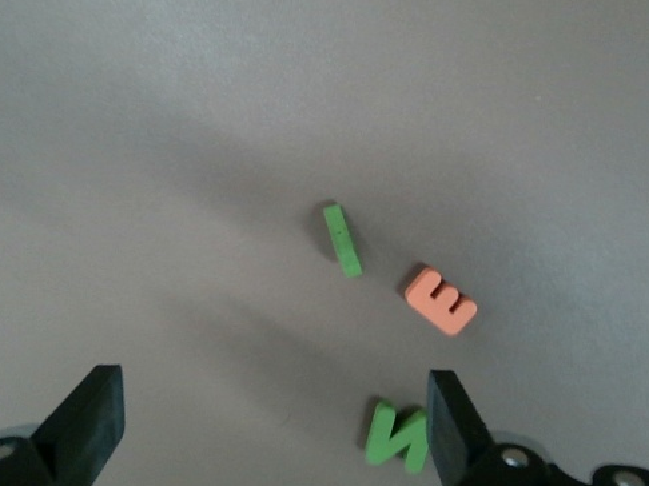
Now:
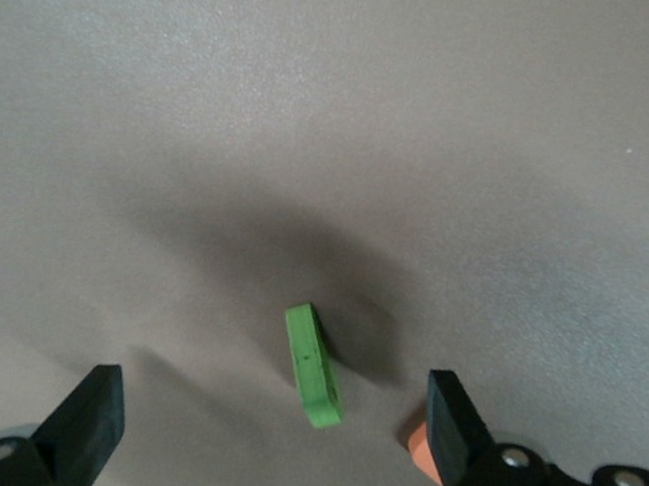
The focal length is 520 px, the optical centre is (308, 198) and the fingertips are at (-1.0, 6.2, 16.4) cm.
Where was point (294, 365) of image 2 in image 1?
[331, 236]
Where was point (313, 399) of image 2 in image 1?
[344, 255]
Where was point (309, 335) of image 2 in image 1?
[340, 221]
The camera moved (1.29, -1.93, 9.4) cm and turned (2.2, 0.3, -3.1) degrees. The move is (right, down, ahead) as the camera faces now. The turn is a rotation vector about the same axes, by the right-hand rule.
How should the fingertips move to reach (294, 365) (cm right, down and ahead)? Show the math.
Same point in image 1: (331, 236)
Lens distortion: small
With the camera's turn undone = (331, 236) rotated by (-2.2, -0.3, 3.1) degrees = (326, 257)
Disparity in y = 257 - 365 = -108 px
Pixels from centre = 257 - 198 = 59 px
Depth = (focal length * move down - pixels from centre * move ahead) / disparity = (520 * (-1.93) - 59 * 9.4) / (-108) = (-1003.6 - 554.6) / (-108) = -1558.2 / (-108) = 14.4 cm
Right of the camera = (x - centre x) * depth / focal length = (294 - 308) * 14.4 / 520 = -0.4 cm
Down from the camera = (y - centre y) * depth / focal length = (365 - 198) * 14.4 / 520 = 4.6 cm
Offset = (right, down, depth) - fingertips = (-0.4, 4.6, 14.4) - (-1.0, 6.2, 16.4) = (0.6, -1.6, -2.0) cm
Between the fingers? maybe
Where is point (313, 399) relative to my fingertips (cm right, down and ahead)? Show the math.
Same point in image 1: (344, 255)
Lens distortion: small
With the camera's turn undone = (344, 255) rotated by (-2.2, -0.3, 3.1) degrees = (338, 277)
Disparity in y = 277 - 399 = -122 px
Pixels from centre = 277 - 198 = 79 px
Depth = (focal length * move down - pixels from centre * move ahead) / disparity = (520 * (-1.93) - 79 * 9.4) / (-122) = (-1003.6 - 742.6) / (-122) = -1746.2 / (-122) = 14.3 cm
Right of the camera = (x - centre x) * depth / focal length = (313 - 308) * 14.3 / 520 = 0.1 cm
Down from the camera = (y - centre y) * depth / focal length = (399 - 198) * 14.3 / 520 = 5.5 cm
Offset = (right, down, depth) - fingertips = (0.1, 5.5, 14.3) - (-1.0, 6.2, 16.4) = (1.1, -0.7, -2.1) cm
Between the fingers? yes
